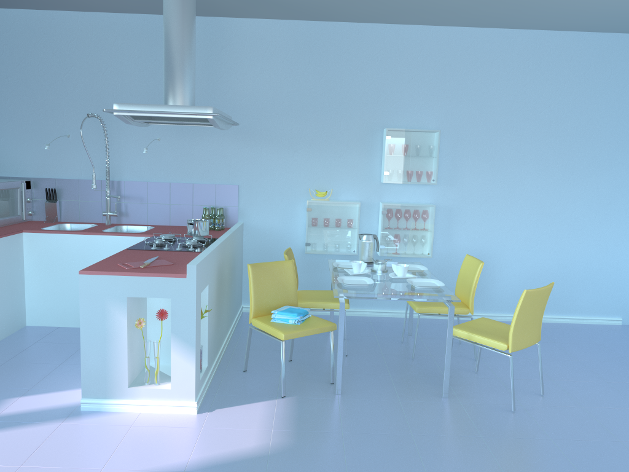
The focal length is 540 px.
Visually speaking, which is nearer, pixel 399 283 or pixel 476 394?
pixel 476 394

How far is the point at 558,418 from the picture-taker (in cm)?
299

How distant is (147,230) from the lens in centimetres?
436

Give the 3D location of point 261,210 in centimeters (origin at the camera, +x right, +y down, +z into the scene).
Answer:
(-46, -22, 473)

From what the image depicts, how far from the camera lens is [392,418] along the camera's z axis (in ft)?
9.57

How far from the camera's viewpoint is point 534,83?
4.59 metres

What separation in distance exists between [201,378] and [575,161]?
3613 mm

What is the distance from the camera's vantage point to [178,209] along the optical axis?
15.4 ft

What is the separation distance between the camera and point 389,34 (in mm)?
4534

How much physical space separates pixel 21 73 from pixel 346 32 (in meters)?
2.74

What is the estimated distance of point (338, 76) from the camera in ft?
15.0

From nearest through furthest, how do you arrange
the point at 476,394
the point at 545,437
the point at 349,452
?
1. the point at 349,452
2. the point at 545,437
3. the point at 476,394

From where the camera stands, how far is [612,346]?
4271 millimetres

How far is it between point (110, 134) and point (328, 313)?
2427 millimetres

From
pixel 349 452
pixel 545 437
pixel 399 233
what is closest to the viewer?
pixel 349 452

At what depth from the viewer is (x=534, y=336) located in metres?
3.18

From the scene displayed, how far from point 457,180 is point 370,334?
1530mm

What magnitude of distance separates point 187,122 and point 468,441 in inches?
97.2

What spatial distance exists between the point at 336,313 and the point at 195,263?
2233 mm

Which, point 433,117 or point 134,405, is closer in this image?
point 134,405

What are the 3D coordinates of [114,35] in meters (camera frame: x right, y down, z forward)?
(-1.66, -1.66, 4.52)

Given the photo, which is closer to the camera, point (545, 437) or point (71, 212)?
point (545, 437)

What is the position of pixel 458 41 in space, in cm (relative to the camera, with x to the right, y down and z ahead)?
(120, -162, 454)
